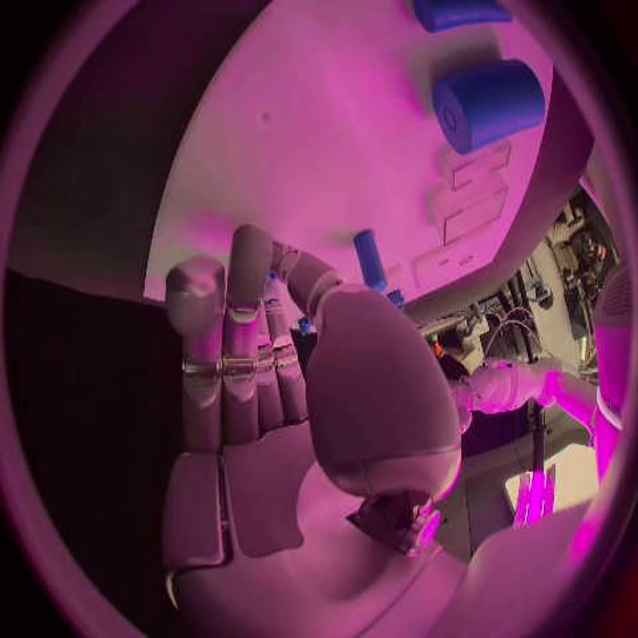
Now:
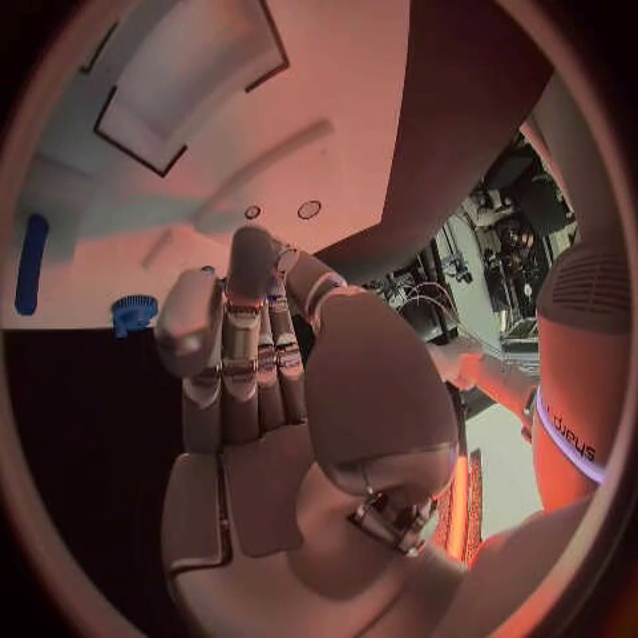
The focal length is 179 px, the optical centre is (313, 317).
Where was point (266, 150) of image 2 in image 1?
[464, 233]
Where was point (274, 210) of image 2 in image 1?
[450, 260]
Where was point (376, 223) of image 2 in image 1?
[487, 264]
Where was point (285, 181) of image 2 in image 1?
[463, 247]
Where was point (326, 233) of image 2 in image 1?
[461, 272]
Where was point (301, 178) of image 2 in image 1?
[469, 245]
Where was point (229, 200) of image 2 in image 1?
[438, 254]
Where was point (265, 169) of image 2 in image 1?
[460, 241]
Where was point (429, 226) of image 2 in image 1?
[518, 260]
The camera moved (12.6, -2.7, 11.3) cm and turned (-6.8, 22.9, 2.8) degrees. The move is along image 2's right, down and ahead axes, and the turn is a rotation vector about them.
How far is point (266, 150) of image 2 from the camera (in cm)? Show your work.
In image 1: (464, 233)
Lens distortion: too large to triangulate
Depth by eye: about 8.6 cm
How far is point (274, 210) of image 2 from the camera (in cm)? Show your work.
In image 1: (450, 260)
Lens distortion: too large to triangulate
Depth by eye: about 13.3 cm
